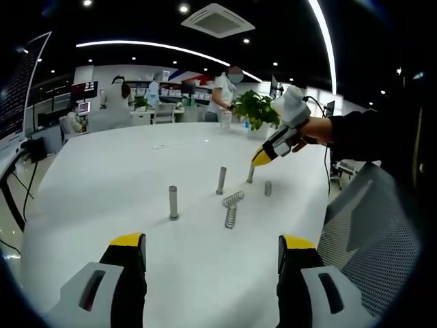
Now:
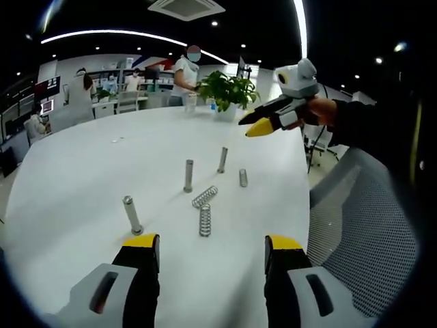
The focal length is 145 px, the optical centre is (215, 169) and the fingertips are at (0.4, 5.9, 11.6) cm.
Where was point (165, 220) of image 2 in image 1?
[198, 212]
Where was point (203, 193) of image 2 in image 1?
[232, 195]
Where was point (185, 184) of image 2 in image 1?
[217, 188]
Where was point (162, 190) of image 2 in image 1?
[197, 190]
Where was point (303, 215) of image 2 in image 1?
[317, 223]
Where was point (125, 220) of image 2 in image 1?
[163, 208]
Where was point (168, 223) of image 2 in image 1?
[200, 215]
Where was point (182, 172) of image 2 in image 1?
[216, 177]
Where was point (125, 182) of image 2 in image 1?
[160, 182]
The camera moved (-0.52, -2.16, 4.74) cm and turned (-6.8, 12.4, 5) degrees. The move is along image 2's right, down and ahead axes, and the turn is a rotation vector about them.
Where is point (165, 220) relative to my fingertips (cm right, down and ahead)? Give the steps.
Same point in image 1: (198, 212)
Lens distortion: too large to triangulate
Depth ≈ 18.8 cm
Right of the camera ≈ -7.1 cm
Down from the camera ≈ 7.2 cm
Offset = (right, down, depth) - fingertips = (-7.1, 7.2, 18.8) - (0.4, 5.9, 11.6) = (-7.5, 1.3, 7.2) cm
Between the fingers? no
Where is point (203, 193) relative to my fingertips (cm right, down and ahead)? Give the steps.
Same point in image 1: (232, 195)
Lens distortion: too large to triangulate
Depth ≈ 24.4 cm
Right of the camera = (x - centre x) · depth / focal length = (203 - 215) · 24.4 / 145 = -2.0 cm
Down from the camera = (y - centre y) · depth / focal length = (193 - 169) · 24.4 / 145 = 4.0 cm
Offset = (right, down, depth) - fingertips = (-2.0, 4.0, 24.4) - (0.4, 5.9, 11.6) = (-2.4, -1.9, 12.8) cm
Between the fingers? no
